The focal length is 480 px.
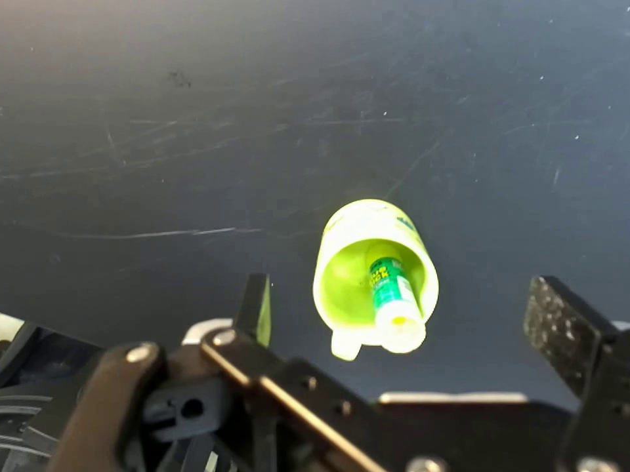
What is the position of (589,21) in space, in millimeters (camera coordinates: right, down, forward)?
(202, -158, 357)

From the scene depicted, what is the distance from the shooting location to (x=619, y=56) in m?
0.363

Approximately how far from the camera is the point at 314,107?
38.8cm

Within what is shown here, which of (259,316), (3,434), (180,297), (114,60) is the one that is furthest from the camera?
(3,434)

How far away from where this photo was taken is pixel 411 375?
46.6 centimetres

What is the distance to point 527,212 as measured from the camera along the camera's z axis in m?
0.405

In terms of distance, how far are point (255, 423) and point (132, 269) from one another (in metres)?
0.383

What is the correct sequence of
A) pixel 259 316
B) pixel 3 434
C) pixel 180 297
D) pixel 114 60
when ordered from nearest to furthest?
1. pixel 259 316
2. pixel 114 60
3. pixel 180 297
4. pixel 3 434

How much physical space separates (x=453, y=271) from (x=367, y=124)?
5.96 inches

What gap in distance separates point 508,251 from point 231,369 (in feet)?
1.198

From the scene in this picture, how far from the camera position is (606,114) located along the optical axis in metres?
0.376

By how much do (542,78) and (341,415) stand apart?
36.7 centimetres

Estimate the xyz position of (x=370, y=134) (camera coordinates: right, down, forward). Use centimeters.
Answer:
(4.5, -8.3, 39.3)

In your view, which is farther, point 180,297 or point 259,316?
point 180,297

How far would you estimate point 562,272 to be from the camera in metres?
0.421

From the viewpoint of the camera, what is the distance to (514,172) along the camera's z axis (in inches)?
15.57

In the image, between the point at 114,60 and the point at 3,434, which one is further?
the point at 3,434

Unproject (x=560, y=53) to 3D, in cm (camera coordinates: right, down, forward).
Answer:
(18.5, -13.7, 36.5)

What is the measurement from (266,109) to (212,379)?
313 mm

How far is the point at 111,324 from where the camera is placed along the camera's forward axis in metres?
0.468

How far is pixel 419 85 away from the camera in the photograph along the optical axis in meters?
0.378

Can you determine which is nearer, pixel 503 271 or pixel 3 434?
pixel 503 271

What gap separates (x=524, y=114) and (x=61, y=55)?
0.373 m
